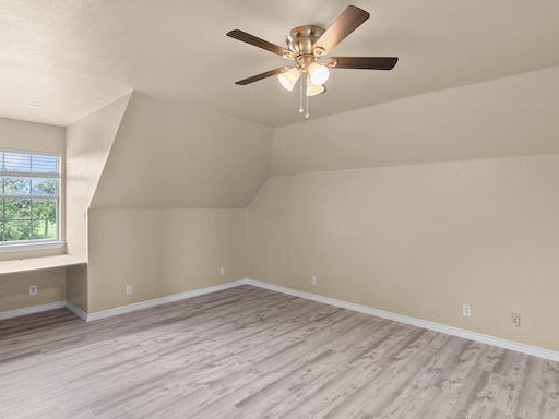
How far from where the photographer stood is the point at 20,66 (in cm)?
257

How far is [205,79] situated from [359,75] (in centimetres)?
133

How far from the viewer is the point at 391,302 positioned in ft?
13.8

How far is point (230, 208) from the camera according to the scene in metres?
5.67

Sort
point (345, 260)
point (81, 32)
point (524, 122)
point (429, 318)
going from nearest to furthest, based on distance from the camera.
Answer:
point (81, 32) < point (524, 122) < point (429, 318) < point (345, 260)

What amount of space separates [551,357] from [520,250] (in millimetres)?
1017

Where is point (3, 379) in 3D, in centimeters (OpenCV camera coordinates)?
(-226, 139, 256)

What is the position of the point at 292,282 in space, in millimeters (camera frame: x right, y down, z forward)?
(193, 1170, 5246)

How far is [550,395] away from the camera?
8.37ft

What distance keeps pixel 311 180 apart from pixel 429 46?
280 centimetres

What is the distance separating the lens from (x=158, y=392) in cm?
245

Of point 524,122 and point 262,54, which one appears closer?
point 262,54

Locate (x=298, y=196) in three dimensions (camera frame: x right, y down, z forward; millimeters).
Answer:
(291, -191, 5173)

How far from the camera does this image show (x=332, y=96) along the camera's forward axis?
11.0 ft

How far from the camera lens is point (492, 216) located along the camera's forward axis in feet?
11.5

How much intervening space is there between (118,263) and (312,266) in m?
2.73

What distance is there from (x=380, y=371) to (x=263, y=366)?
103cm

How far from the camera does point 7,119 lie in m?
4.01

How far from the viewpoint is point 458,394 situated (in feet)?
8.31

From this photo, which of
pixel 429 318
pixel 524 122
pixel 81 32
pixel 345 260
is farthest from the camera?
pixel 345 260

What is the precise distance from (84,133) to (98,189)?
2.56ft

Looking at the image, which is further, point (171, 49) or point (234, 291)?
point (234, 291)

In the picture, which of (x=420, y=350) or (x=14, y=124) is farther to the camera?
(x=14, y=124)
